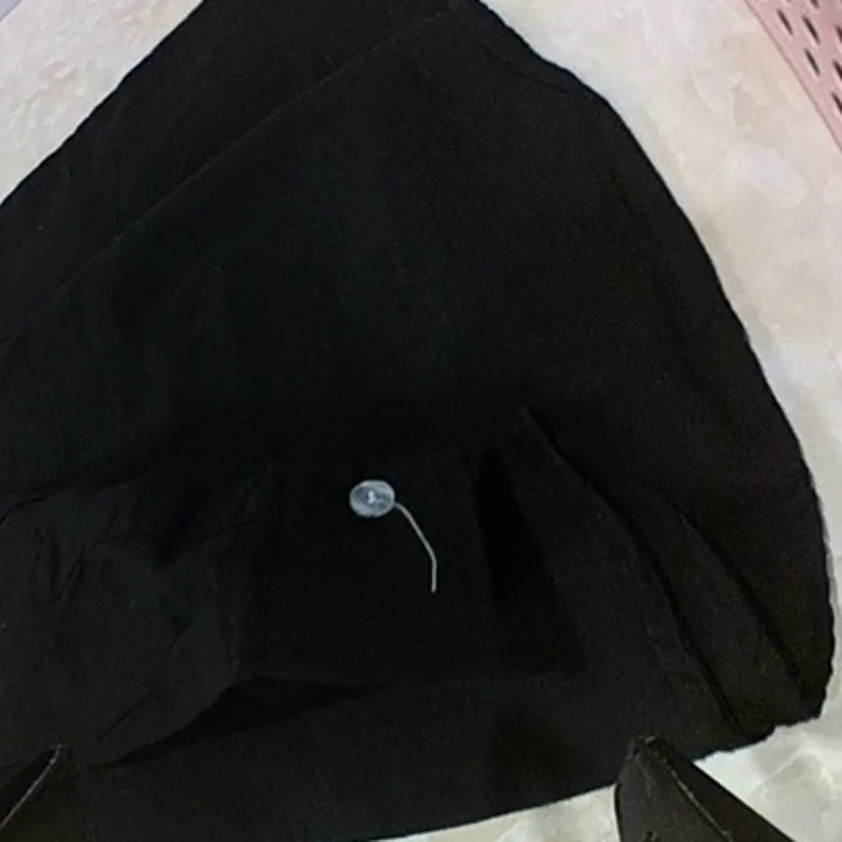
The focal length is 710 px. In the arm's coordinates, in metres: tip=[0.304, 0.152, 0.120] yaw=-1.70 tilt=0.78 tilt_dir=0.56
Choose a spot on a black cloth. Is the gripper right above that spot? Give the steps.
Black cloth: pixel (348, 245)
Spot straight below the gripper: (555, 663)
Offset right in the image ≈ -0.064 m
Offset up in the image ≈ 0.133 m
Image right, in the arm's axes = (cos(yaw), sin(yaw)) = (cos(-1.70), sin(-1.70)) = (-0.129, -0.992)
Image up, in the arm's axes = (-sin(yaw), cos(yaw)) = (0.992, -0.129)
Move = offset right · image right + offset up · image up = -0.064 · (-0.129, -0.992) + 0.133 · (0.992, -0.129) = (0.140, 0.046) m
Goal = tip + move = (0.304, 0.152) + (0.140, 0.046) = (0.444, 0.198) m
Length of the move = √(0.140² + 0.046²) = 0.147 m
Lined up (within 0.02 m)? 0.147 ≥ 0.02, so no
